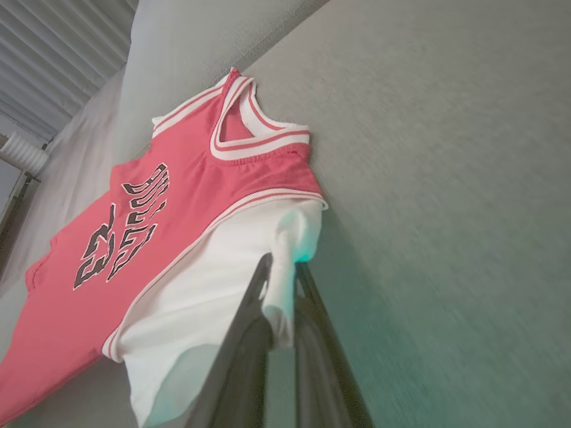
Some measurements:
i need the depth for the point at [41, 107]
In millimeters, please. 3215 mm
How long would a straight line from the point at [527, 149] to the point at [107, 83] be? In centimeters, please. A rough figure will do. 389 cm
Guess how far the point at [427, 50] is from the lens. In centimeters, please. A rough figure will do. 23 cm
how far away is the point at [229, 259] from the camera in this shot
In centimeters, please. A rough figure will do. 17 cm
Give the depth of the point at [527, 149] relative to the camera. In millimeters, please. 158 mm
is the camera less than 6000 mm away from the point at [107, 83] yes
